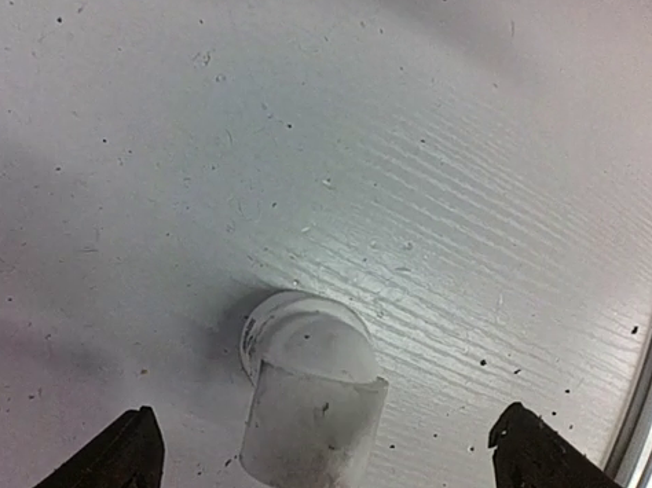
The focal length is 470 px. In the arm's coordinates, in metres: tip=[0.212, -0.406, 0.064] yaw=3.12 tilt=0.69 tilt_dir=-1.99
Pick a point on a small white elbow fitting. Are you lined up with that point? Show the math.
Small white elbow fitting: pixel (310, 364)
Where the gripper would land if lowered straight down: (329, 430)
Offset right in the image ≈ -0.003 m
Offset up in the image ≈ 0.015 m
Image right, in the arm's axes = (cos(yaw), sin(yaw)) = (cos(3.12), sin(3.12)) = (-1.000, 0.022)
Image up, in the arm's axes = (-sin(yaw), cos(yaw)) = (-0.022, -1.000)
Move = offset right * image right + offset up * image up = -0.003 * (-1.000, 0.022) + 0.015 * (-0.022, -1.000) = (0.003, -0.015) m
Target = tip + move = (0.212, -0.406) + (0.003, -0.015) = (0.215, -0.421) m
Distance to move = sqrt(0.003^2 + (-0.015)^2) = 0.015 m
Lined up (within 0.02 m)? 0.015 < 0.02, so yes
